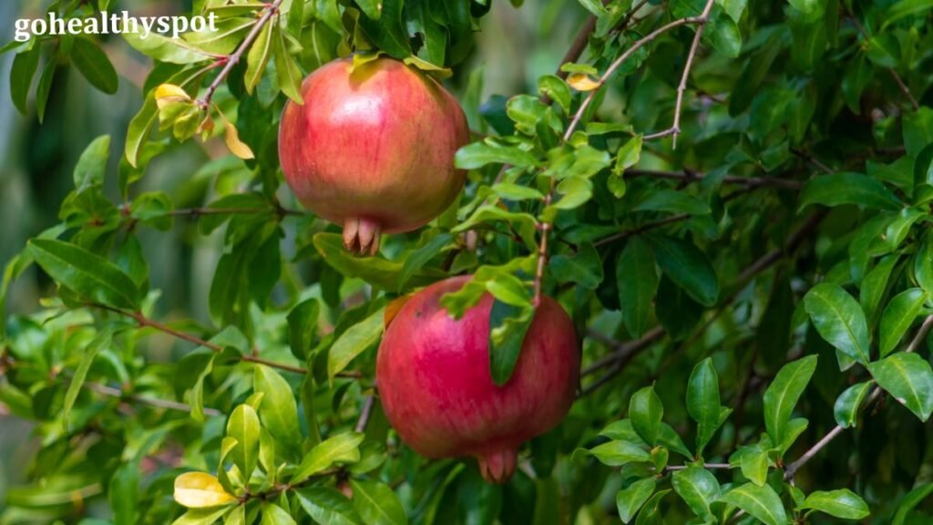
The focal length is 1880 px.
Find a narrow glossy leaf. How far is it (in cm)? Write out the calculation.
Location: (85, 272)
Edges: (29, 242), (138, 302)
Apparent span = sqrt((138 - 29)**2 + (302 - 242)**2) = 124 px
True span ~ 6.0 cm
Distance = focal length * true span / apparent span = 1880 * 6.0 / 124 = 91.0 cm
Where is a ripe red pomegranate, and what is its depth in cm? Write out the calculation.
Location: (464, 383)
Edges: (376, 368), (574, 392)
Apparent span = sqrt((574 - 376)**2 + (392 - 368)**2) = 199 px
True span ~ 8.2 cm
Distance = focal length * true span / apparent span = 1880 * 8.2 / 199 = 77.5 cm
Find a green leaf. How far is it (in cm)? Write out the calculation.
Location: (370, 265)
Edges: (315, 247), (444, 276)
Apparent span = sqrt((444 - 315)**2 + (276 - 247)**2) = 132 px
True span ~ 5.9 cm
Distance = focal length * true span / apparent span = 1880 * 5.9 / 132 = 84.0 cm
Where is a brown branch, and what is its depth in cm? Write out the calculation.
Location: (738, 282)
Edges: (581, 394), (825, 214)
Apparent span = sqrt((825 - 581)**2 + (394 - 214)**2) = 303 px
True span ~ 16.4 cm
Distance = focal length * true span / apparent span = 1880 * 16.4 / 303 = 101.8 cm
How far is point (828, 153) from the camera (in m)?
0.951
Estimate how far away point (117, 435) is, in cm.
116.5
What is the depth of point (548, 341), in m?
0.782
